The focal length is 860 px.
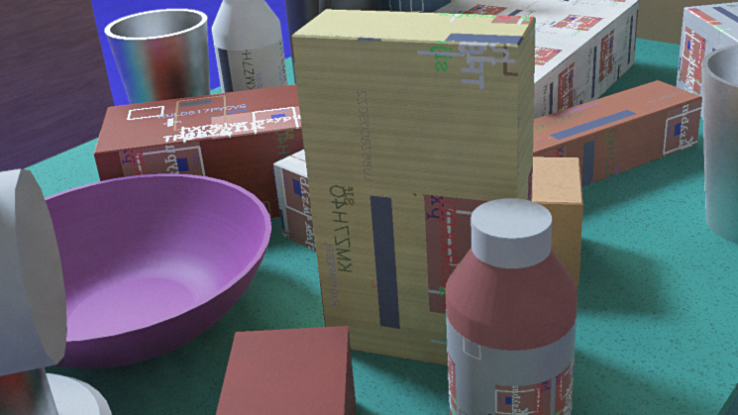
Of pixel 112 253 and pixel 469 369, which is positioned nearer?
pixel 469 369

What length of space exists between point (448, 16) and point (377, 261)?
0.377 feet

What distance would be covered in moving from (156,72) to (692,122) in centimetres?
37.2

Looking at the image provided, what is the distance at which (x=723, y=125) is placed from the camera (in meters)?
0.46

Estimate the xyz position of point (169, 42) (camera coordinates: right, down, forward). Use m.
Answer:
(-0.136, -0.113, 0.588)

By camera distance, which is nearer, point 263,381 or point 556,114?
point 263,381

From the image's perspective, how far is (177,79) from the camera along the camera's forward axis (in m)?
0.60

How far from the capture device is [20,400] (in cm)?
31.2

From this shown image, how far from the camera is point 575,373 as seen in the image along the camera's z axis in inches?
15.74

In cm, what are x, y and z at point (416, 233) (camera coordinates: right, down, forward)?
(2.1, 1.1, 38.0)

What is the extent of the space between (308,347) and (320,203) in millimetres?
66

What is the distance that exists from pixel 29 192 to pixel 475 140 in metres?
0.17

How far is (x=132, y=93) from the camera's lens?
2.017 feet

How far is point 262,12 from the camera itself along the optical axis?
0.64 metres

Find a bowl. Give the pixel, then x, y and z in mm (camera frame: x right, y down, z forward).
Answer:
(152, 262), at (-126, 32, 501)

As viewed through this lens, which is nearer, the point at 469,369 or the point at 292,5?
the point at 469,369

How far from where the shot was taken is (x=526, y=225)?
0.32 m

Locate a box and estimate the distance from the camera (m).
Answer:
[408,158], 0.363 m

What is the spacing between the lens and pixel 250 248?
46.7 centimetres
